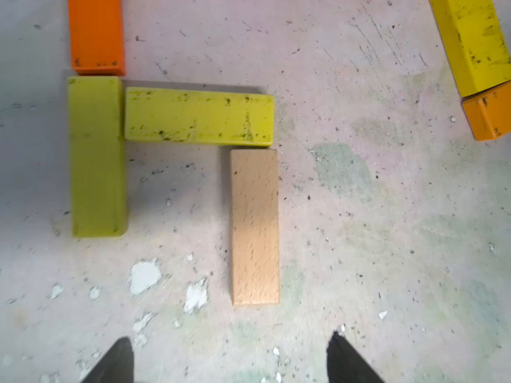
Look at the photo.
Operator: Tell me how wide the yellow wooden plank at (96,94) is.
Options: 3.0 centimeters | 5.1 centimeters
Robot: 3.0 centimeters
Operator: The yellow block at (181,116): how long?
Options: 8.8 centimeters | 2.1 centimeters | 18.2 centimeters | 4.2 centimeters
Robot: 8.8 centimeters
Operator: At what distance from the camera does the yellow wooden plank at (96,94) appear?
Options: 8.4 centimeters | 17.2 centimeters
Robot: 17.2 centimeters
